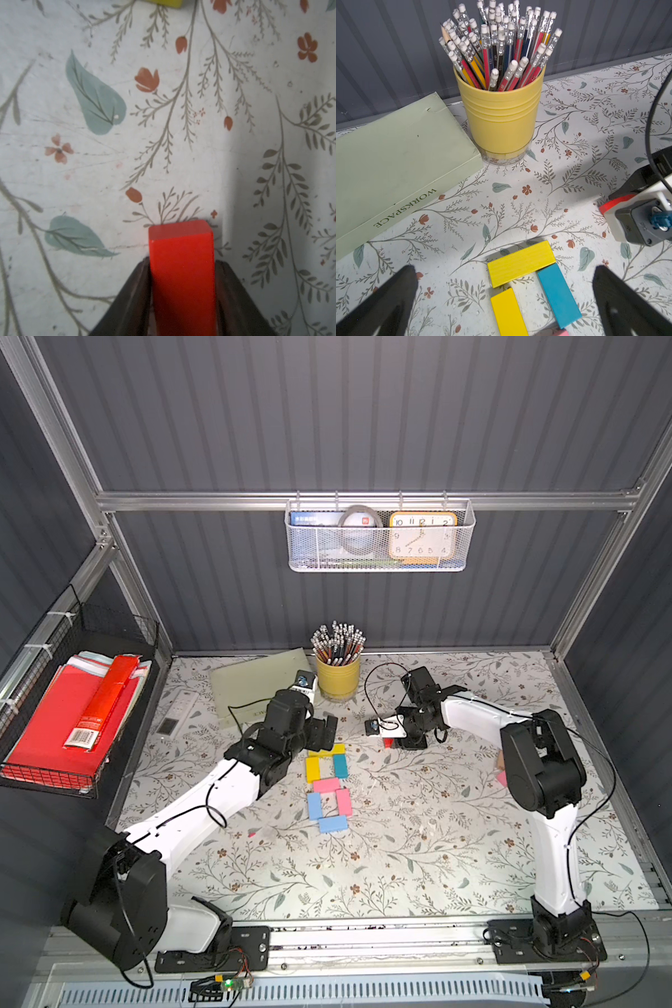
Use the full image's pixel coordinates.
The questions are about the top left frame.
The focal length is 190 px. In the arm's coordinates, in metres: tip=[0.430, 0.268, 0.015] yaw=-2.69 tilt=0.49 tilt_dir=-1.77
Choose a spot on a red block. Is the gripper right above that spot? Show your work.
Red block: at (181, 279)
Spot straight below the gripper: (186, 272)
Gap right in the image: about -0.006 m
Gap up in the image: about 0.004 m
Image right, in the arm's axes = (cos(yaw), sin(yaw)) = (cos(-2.69), sin(-2.69)) = (-0.900, -0.436)
Image up, in the arm's axes = (-sin(yaw), cos(yaw)) = (0.436, -0.900)
Move = gap right * image right + gap up * image up = -0.006 * (-0.900, -0.436) + 0.004 * (0.436, -0.900) = (0.007, -0.001) m
Target = tip + move = (0.430, 0.268) + (0.007, -0.001) = (0.437, 0.267) m
Distance to move = sqrt(0.007^2 + (-0.001)^2) = 0.007 m
Lined up (within 0.02 m)? 0.007 < 0.02, so yes
